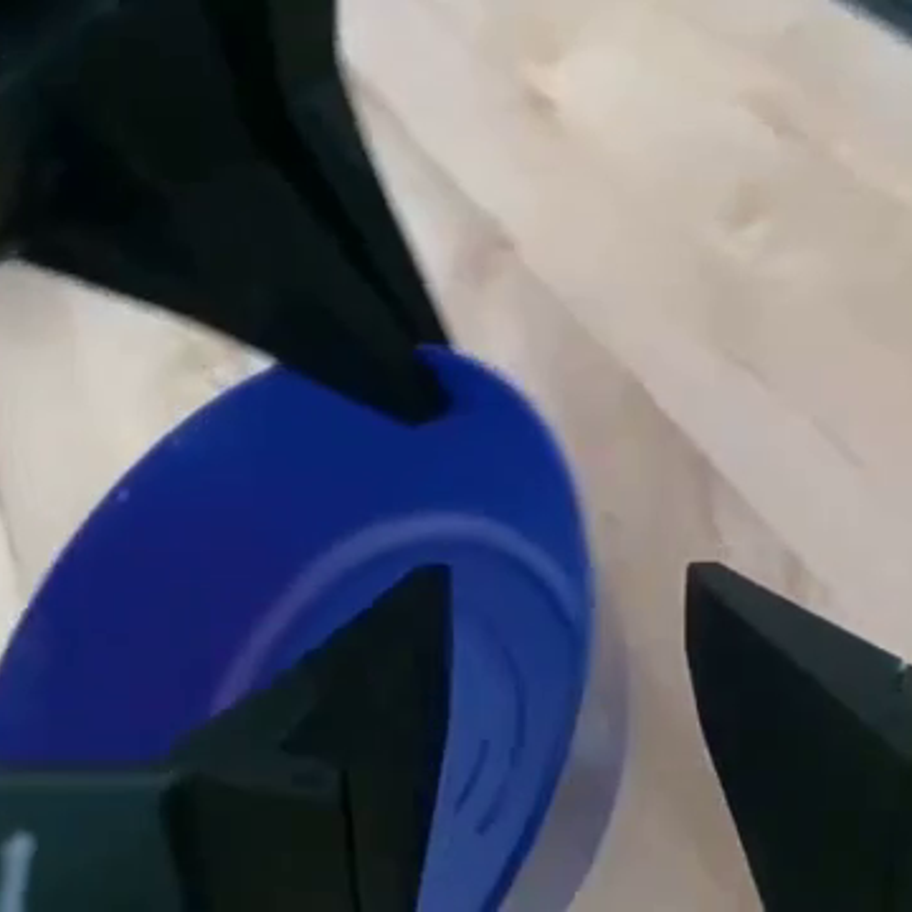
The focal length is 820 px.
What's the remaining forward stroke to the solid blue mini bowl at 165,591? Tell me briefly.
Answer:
The solid blue mini bowl at 165,591 is 3.2cm ahead.
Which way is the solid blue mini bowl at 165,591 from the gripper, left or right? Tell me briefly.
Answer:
Left for the solid blue mini bowl at 165,591.
